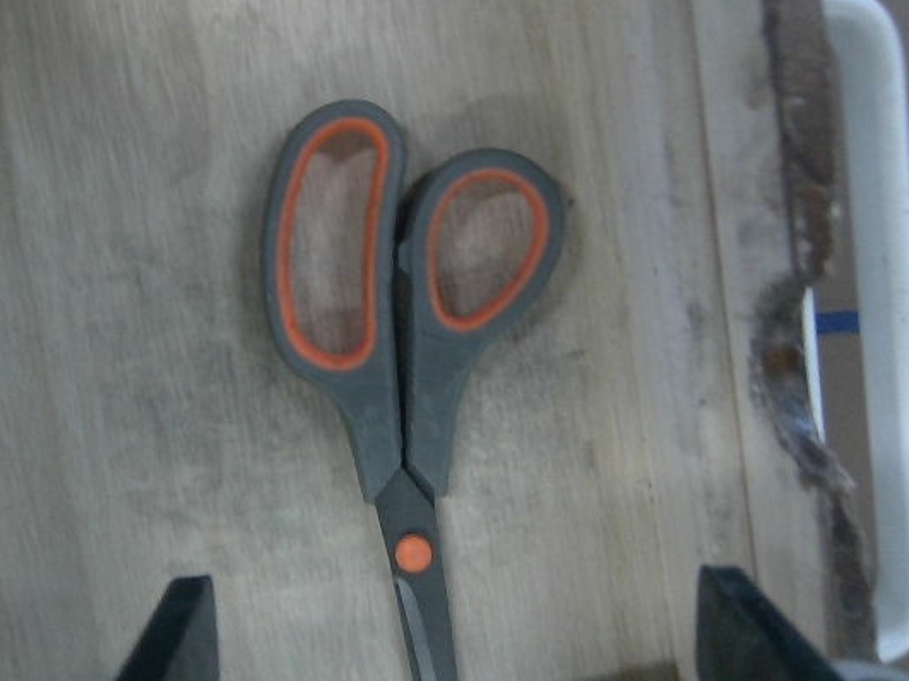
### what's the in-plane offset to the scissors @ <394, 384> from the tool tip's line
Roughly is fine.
Left: 1 cm; up: 3 cm

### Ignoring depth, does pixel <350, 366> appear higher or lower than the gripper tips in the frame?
Higher

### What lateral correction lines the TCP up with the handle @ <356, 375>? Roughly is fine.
Left: 2 cm

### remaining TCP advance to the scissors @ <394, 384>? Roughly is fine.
5 cm

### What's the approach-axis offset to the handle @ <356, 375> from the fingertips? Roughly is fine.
5 cm

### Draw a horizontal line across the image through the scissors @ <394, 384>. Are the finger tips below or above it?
Below

